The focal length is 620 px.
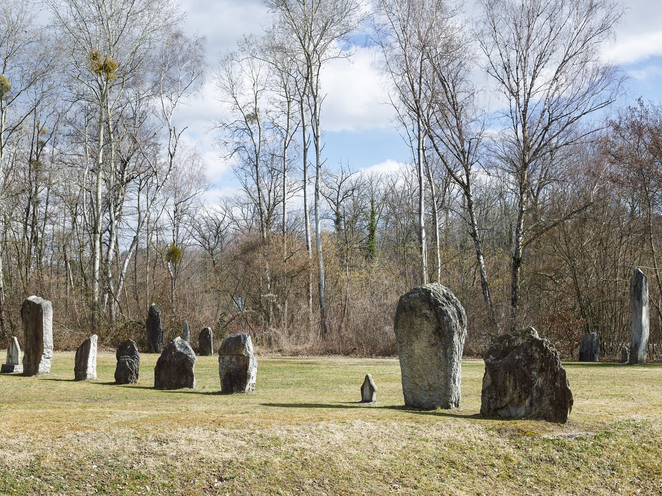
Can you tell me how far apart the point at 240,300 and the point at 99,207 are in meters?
7.45

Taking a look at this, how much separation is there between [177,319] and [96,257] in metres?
4.04

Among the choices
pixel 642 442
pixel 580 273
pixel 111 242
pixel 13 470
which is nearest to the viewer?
pixel 13 470

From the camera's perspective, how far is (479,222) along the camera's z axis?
42.8 meters

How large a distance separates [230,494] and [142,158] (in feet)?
89.8

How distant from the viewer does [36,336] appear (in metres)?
13.4

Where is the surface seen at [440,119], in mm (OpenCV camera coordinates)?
(4299, -5039, 24199)

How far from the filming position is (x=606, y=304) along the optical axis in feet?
71.8

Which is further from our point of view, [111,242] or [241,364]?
[111,242]

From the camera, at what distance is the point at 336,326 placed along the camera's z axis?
24922 mm

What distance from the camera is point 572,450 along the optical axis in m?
7.71

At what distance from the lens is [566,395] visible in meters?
8.41

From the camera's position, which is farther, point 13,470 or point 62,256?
point 62,256

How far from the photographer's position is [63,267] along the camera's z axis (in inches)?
1324

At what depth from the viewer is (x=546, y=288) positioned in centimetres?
2290

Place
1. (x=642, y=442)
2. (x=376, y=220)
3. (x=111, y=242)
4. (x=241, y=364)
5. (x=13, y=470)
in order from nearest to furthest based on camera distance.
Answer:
(x=13, y=470)
(x=642, y=442)
(x=241, y=364)
(x=111, y=242)
(x=376, y=220)

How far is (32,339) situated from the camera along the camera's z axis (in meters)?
13.5

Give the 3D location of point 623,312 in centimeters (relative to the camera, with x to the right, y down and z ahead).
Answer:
(1026, 226, 2166)

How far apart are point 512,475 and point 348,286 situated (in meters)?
19.5

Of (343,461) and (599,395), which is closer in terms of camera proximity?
(343,461)

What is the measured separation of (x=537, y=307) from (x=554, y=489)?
57.2 feet

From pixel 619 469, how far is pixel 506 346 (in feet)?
7.03

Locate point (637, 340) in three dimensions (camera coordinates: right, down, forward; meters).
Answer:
(9.05, 2.73, 18.21)
